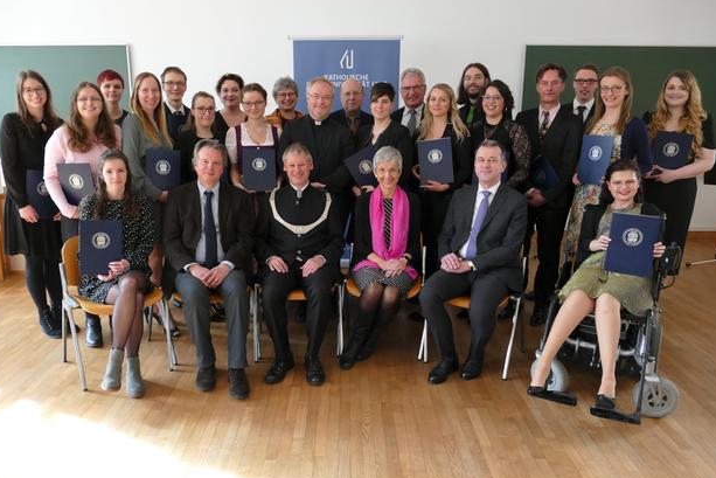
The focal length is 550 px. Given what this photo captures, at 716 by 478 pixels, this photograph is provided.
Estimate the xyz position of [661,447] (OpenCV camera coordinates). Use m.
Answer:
(1.45, 0.99, 2.64)

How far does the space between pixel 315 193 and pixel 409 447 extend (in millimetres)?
1625

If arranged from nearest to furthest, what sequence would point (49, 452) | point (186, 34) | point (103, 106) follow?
point (49, 452)
point (103, 106)
point (186, 34)

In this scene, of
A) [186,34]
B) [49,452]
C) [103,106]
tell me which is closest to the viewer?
[49,452]

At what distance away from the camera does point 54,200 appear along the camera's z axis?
3437 millimetres

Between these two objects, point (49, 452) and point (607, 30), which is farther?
point (607, 30)

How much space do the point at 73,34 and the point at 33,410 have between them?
178 inches

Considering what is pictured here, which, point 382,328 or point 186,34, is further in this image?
point 186,34

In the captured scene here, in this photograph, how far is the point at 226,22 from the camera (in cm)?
596

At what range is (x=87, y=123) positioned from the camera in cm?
343

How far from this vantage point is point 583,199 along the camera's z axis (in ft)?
12.1

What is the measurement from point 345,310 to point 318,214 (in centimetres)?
89

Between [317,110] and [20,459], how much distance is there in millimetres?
2588

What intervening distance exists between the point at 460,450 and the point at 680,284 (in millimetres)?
3678

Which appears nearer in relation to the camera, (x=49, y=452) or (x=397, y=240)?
(x=49, y=452)

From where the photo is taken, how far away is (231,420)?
9.38 ft

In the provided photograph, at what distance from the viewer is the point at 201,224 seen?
10.9ft

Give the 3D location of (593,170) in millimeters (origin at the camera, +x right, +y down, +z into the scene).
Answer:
(1504, -439, 3523)

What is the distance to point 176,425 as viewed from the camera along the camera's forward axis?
281cm

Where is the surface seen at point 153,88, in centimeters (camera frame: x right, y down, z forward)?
(-132, -97, 356)

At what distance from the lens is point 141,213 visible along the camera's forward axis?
323 centimetres

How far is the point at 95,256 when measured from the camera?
9.87 feet

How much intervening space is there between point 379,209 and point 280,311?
88 cm
